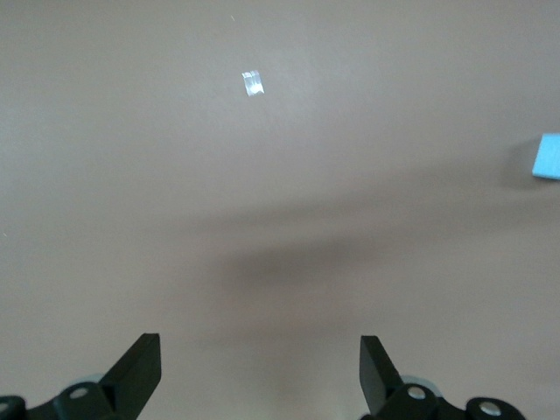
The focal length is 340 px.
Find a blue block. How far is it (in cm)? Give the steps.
Position in the image: (547, 164)
Edges: (546, 134), (546, 178)
Size in the image = 178 - 134 = 44 px
Actual size ~ 6.6 cm
Distance = focal length * actual size / size in the image = 340 * 6.6 / 44 = 51.0 cm
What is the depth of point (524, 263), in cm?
56.1
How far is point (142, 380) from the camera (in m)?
0.13
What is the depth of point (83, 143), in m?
0.52
